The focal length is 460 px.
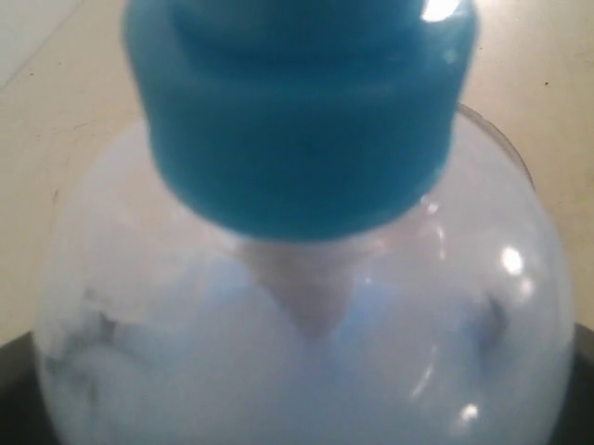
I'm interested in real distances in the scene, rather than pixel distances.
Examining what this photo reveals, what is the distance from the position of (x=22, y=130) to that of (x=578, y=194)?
0.402 m

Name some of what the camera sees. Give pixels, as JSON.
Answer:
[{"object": "bottle", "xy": [306, 352]}]

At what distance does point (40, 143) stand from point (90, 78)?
3.10 inches

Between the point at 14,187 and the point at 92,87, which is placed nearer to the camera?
the point at 14,187

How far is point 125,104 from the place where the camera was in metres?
0.376

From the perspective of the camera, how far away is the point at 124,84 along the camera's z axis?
391mm

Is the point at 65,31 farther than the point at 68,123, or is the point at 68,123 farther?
the point at 65,31

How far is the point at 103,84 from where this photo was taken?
39.3 centimetres

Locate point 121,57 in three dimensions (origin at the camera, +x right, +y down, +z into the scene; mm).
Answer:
(-157, -131, 415)

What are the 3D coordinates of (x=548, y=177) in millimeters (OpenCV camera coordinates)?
(161, -16, 293)

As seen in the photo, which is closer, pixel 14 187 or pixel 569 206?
pixel 569 206

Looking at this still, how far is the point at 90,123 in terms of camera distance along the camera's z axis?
0.364 meters

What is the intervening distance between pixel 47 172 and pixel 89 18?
0.206 m

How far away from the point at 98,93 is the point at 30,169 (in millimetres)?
88

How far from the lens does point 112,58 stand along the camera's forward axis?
0.415 m

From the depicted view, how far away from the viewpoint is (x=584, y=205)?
0.914 ft

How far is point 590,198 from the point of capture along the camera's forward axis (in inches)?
11.06

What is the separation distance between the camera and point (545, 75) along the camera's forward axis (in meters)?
0.351
